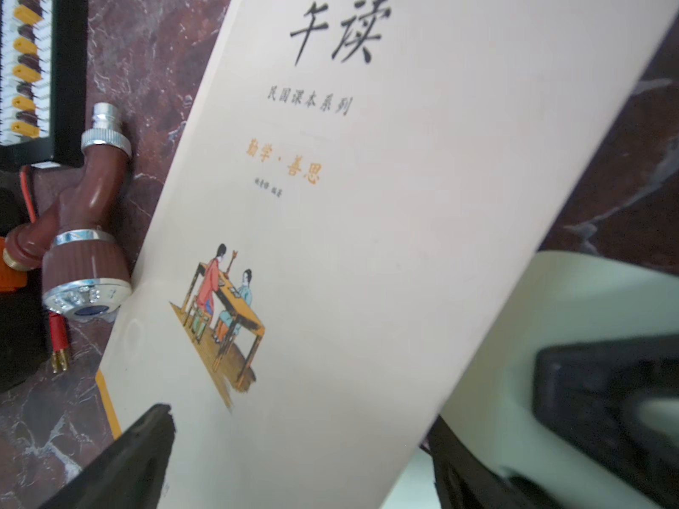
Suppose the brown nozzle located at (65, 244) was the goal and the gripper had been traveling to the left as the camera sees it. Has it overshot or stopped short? stopped short
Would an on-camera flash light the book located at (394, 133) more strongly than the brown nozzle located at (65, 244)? yes
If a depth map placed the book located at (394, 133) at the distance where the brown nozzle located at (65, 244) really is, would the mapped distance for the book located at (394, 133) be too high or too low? too high
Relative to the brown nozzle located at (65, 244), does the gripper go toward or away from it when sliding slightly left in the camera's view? toward
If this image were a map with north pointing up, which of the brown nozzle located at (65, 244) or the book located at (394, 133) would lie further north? the book
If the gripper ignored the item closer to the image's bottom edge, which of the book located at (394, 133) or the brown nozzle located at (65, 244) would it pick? the book
